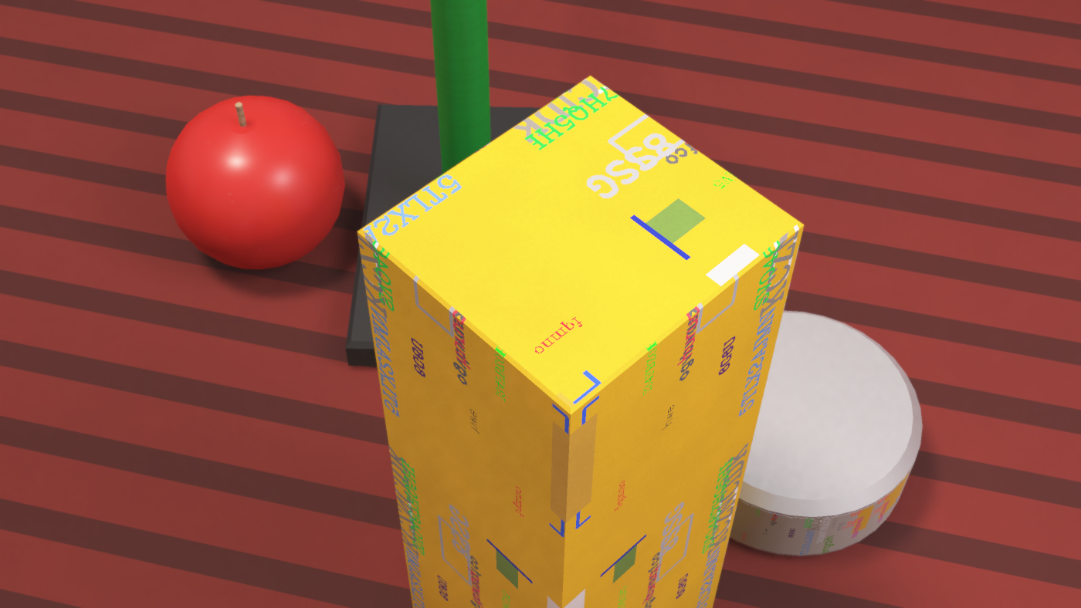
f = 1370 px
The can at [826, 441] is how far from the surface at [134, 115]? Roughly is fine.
around 335 mm
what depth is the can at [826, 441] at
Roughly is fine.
around 459 mm
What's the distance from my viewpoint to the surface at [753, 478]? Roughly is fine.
around 450 mm
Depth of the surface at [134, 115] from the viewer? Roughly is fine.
around 602 mm
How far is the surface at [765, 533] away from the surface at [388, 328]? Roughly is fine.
around 190 mm
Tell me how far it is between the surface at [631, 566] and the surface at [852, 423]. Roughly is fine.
around 133 mm
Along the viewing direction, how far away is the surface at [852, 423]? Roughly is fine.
around 463 mm
